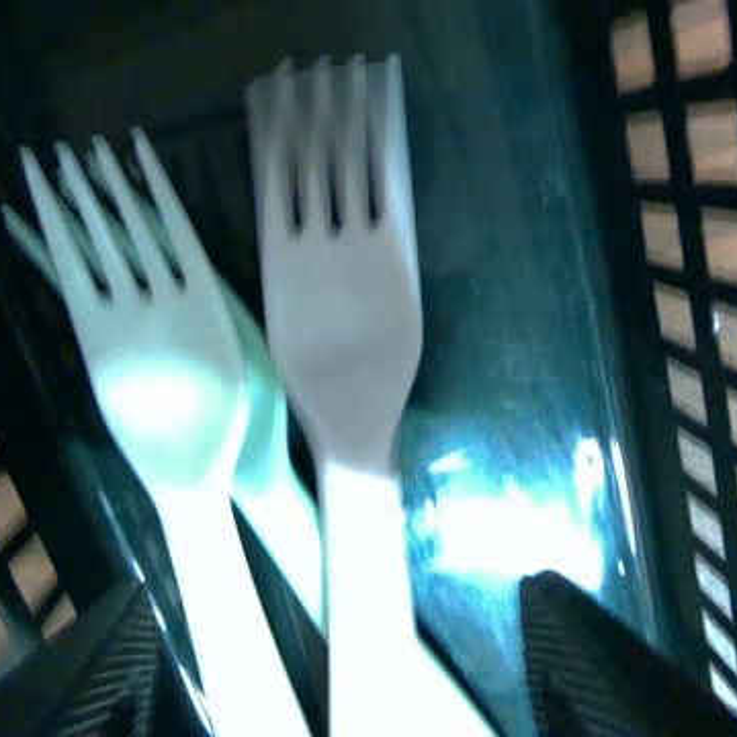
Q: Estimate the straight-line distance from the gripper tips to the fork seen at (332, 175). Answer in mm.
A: 67 millimetres
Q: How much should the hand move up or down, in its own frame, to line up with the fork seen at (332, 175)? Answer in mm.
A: up by 53 millimetres
